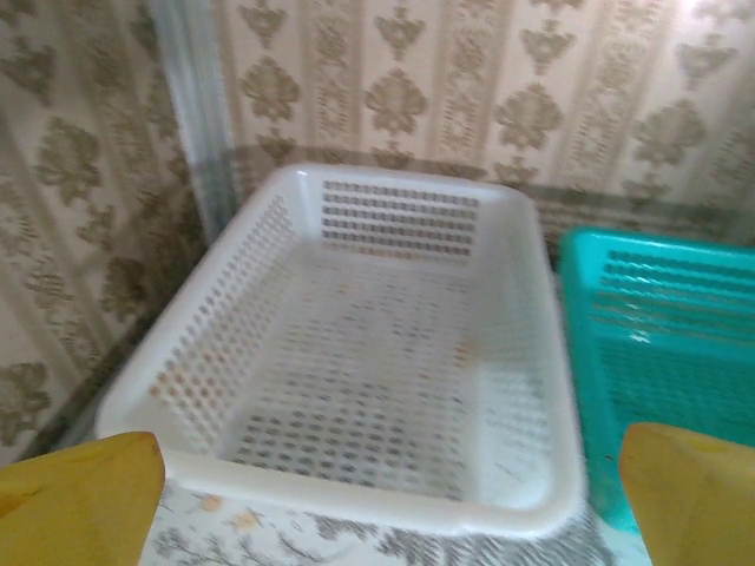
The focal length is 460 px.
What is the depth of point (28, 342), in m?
0.360
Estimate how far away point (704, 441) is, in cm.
8.0
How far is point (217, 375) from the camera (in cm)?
35.1
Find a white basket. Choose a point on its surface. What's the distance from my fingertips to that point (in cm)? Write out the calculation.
Where the fingertips would meet: pixel (390, 451), depth ≈ 9.4 cm
White basket: pixel (389, 354), depth ≈ 42.2 cm
Forward = object depth - fingertip depth = 42.2 - 9.4 = 32.8 cm
Right of the fingertips ≈ 0.6 cm
Down from the fingertips ≈ 3.0 cm
Distance = sqrt(forward^2 + right^2 + down^2) = sqrt(32.8^2 + 0.6^2 + 3.0^2) = 32.9 cm
